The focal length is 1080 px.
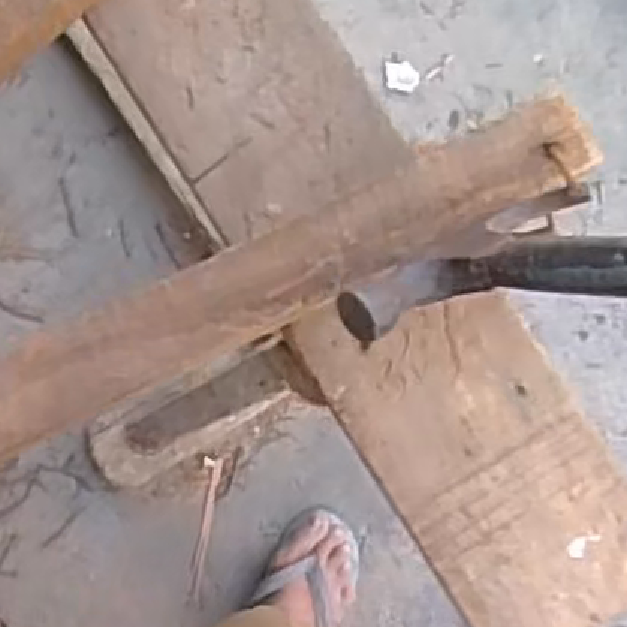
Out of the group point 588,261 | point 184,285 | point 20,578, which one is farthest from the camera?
point 20,578

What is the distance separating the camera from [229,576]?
126.8 centimetres

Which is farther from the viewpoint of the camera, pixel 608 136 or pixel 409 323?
pixel 608 136

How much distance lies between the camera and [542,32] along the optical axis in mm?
1337

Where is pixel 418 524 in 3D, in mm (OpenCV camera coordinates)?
(51, 104, 538)

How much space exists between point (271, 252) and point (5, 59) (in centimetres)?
16.1

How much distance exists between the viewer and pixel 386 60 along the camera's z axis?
4.287ft

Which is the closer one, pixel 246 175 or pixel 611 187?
pixel 246 175

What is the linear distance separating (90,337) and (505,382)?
20.8 centimetres

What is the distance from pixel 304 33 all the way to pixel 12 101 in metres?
0.819

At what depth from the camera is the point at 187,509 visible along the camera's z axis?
4.151ft

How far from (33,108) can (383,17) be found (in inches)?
17.03

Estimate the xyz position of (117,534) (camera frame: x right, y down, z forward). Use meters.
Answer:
(-0.232, 0.261, 1.266)

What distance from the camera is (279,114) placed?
0.543 metres

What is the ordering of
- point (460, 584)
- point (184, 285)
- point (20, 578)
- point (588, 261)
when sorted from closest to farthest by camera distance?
point (588, 261) → point (184, 285) → point (460, 584) → point (20, 578)

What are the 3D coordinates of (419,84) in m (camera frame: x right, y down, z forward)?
(0.126, -0.274, 1.303)

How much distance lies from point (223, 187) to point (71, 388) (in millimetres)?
133

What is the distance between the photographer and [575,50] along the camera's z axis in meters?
1.331

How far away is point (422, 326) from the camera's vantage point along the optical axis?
0.541 metres

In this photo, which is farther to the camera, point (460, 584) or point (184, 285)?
point (460, 584)

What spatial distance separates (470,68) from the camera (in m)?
1.327

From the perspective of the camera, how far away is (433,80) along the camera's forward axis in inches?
51.73

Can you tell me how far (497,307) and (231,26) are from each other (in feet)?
0.637
